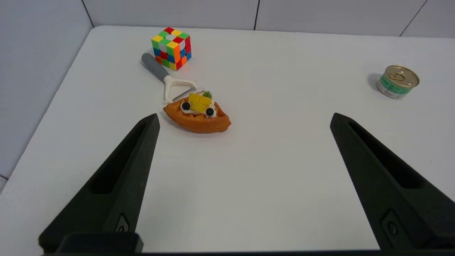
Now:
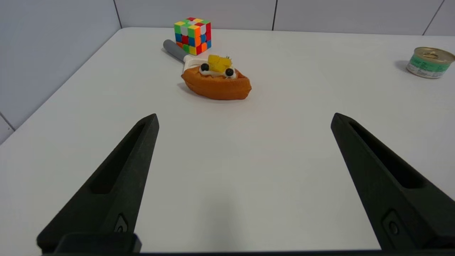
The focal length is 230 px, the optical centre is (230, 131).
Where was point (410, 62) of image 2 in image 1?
[380, 80]
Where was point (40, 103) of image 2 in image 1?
[26, 143]
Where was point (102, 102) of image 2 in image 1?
[88, 139]
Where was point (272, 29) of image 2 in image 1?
[254, 28]
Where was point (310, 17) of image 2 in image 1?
[292, 18]
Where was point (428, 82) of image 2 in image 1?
[392, 102]
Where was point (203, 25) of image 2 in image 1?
[182, 40]
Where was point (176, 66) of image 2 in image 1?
[156, 87]
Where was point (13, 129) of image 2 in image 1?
[7, 178]
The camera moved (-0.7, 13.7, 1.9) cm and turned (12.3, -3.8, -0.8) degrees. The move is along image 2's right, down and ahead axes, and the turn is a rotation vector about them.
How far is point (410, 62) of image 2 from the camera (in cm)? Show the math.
Match in image 1: (380, 80)
Lens distortion: small
Without the rotation = (380, 80) rotated by (-12.3, 3.8, 0.8) degrees = (399, 131)
Shift in y = 131 - 62 = 69 px
Pixels from centre = 131 - 131 = 0 px
Depth = (focal length · move down - pixels from centre · move ahead) / shift = (230 · 13.7 - 0 · 1.9) / 69 = (3151 - 0) / 69 = 3151 / 69 = 45.7 cm
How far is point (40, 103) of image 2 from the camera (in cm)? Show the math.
Match in image 1: (26, 143)
Lens distortion: small
Without the rotation = (26, 143) rotated by (-12.3, 3.8, 0.8) degrees = (45, 189)
Shift in y = 189 - 103 = 86 px
Pixels from centre = 189 - 131 = 58 px
Depth = (focal length · move down - pixels from centre · move ahead) / shift = (230 · 13.7 - 58 · 1.9) / 86 = (3151 - 110.2) / 86 = 3040.8 / 86 = 35.4 cm
